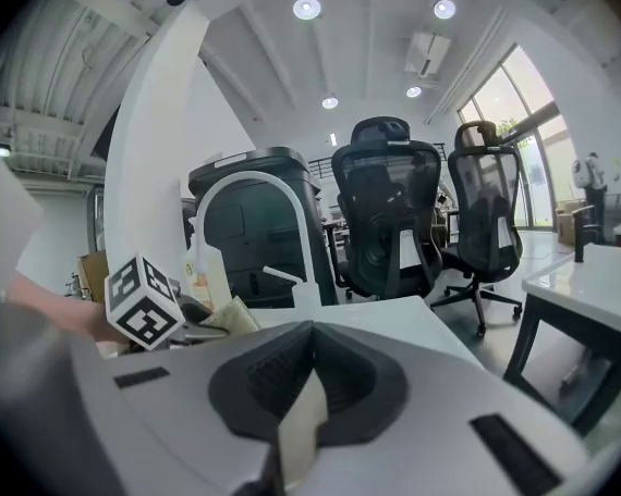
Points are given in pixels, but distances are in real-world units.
Find the distance between the spot at (254, 173) and the spot at (191, 157).
About 182.6 centimetres
Who's farther from the camera here, the spot at (191, 157) or the spot at (186, 240)?
The spot at (191, 157)
Tell me the distance from the viewpoint to the spot at (336, 115).
About 440.0 centimetres
Compare the depth of the spot at (375, 205) and the spot at (254, 173). Which is farther?
The spot at (375, 205)
